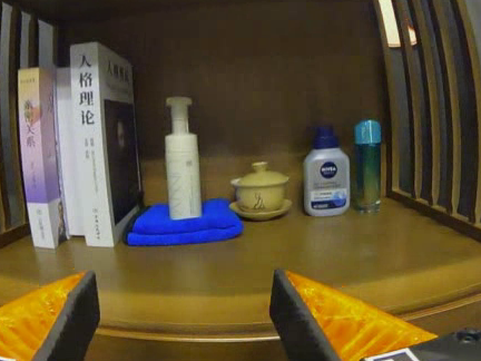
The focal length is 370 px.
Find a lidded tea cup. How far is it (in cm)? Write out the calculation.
Location: (261, 191)
Opposite edges: (233, 192), (287, 190)
Size in pixels = sqrt((287 - 233)^2 + (192 - 190)^2) = 54 px
Actual size ≈ 7.0 cm
Distance from the camera = focal length * actual size / size in pixels = 370 * 7.0 / 54 = 48.0 cm
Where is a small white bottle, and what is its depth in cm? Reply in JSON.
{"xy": [326, 174], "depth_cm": 44.9}
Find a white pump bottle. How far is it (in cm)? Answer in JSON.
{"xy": [182, 163], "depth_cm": 45.5}
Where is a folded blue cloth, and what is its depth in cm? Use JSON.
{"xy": [185, 224], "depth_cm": 40.3}
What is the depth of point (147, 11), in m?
0.56
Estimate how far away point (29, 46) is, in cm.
48.2
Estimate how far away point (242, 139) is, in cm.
55.1
